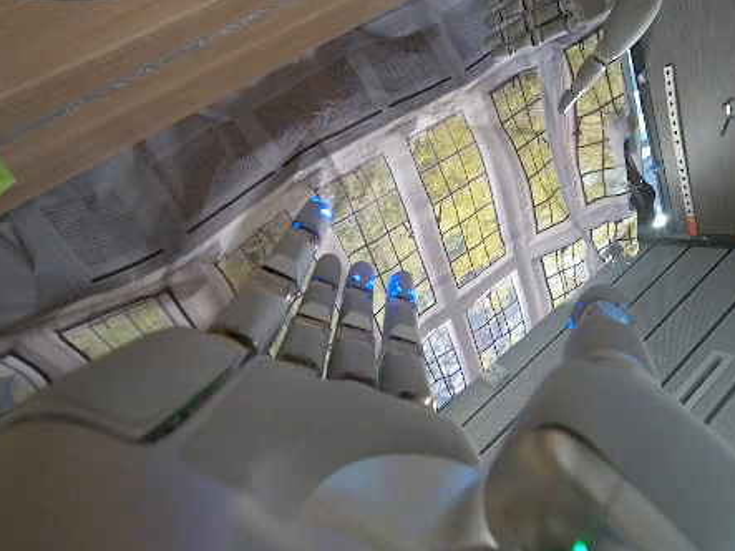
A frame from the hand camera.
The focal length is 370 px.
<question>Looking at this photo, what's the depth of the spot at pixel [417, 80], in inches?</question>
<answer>Looks like 31.7 in.</answer>
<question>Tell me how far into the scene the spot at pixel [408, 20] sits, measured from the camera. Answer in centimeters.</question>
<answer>Somewhere near 82.9 cm.</answer>
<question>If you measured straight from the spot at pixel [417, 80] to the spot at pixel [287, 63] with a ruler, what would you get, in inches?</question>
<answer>I get 10.5 in.</answer>
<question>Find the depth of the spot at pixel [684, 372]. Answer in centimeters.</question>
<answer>The spot at pixel [684, 372] sits about 147.4 cm away.</answer>
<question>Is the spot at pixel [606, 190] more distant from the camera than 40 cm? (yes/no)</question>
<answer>yes</answer>
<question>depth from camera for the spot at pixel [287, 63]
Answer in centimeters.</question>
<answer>I'd say 73.6 cm.</answer>
